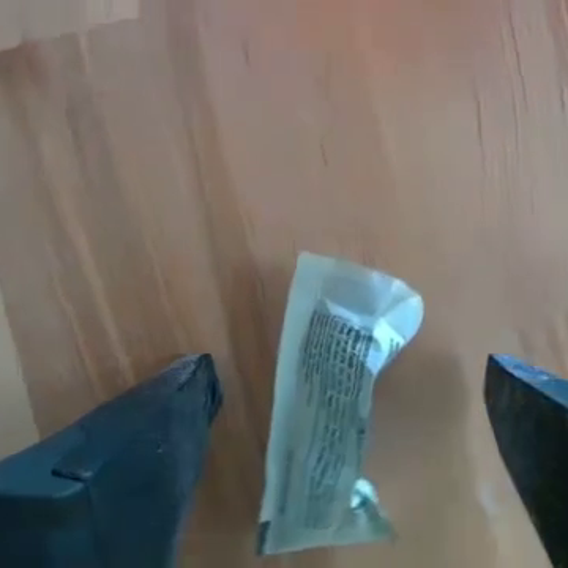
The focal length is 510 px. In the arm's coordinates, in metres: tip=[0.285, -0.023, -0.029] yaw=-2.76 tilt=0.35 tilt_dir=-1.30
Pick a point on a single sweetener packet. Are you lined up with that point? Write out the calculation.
Single sweetener packet: at (332, 401)
Going straight down, the gripper lands at: (355, 373)
Offset right in the image ~ -0.007 m
Offset up in the image ~ -0.001 m
Image right, in the arm's axes = (cos(yaw), sin(yaw)) = (cos(-2.76), sin(-2.76)) = (-0.928, -0.372)
Image up, in the arm's axes = (-sin(yaw), cos(yaw)) = (0.372, -0.928)
Move = offset right * image right + offset up * image up = -0.007 * (-0.928, -0.372) + (-0.001) * (0.372, -0.928) = (0.006, 0.004) m
Goal = tip + move = (0.285, -0.023) + (0.006, 0.004) = (0.291, -0.019) m
Length of the move = sqrt(0.006**2 + 0.004**2) = 0.007 m
Lined up (within 0.02 m)? 0.007 < 0.02, so yes
